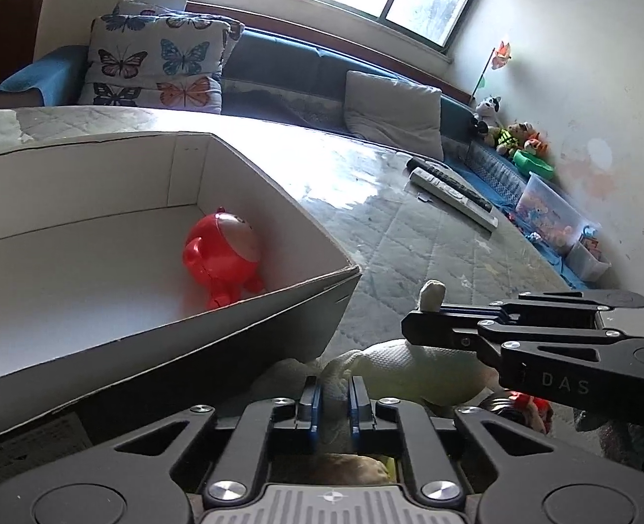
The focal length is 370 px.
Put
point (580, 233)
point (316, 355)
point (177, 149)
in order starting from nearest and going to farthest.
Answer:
point (316, 355) → point (177, 149) → point (580, 233)

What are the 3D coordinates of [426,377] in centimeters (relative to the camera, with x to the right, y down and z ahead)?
(5.4, 5.9, 17.6)

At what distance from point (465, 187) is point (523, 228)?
4.187ft

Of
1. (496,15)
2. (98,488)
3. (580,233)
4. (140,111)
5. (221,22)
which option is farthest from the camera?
(496,15)

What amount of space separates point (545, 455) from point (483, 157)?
2.384 meters

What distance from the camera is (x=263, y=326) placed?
0.143 metres

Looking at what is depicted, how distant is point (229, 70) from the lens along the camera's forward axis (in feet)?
5.149

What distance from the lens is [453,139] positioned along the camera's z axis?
217.2 cm

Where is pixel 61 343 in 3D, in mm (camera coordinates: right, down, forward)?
(-146, 41, 163)

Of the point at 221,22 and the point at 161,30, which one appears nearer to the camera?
the point at 161,30

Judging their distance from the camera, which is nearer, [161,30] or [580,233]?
[161,30]

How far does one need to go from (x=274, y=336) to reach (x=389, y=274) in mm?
191

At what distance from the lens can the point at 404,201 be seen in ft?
1.568

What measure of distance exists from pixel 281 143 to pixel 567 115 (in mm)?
2136

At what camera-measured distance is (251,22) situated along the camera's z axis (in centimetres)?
183.0

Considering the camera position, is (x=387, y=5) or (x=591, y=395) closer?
(x=591, y=395)

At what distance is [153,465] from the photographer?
0.197ft

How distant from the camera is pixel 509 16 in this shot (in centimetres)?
203.4

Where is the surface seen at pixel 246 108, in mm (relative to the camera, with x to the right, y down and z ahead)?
(-348, -712, 1568)

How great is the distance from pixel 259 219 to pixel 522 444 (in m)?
0.212

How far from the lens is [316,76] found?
1.757 m

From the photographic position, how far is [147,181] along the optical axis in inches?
10.51

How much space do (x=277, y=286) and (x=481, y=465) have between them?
0.187 meters
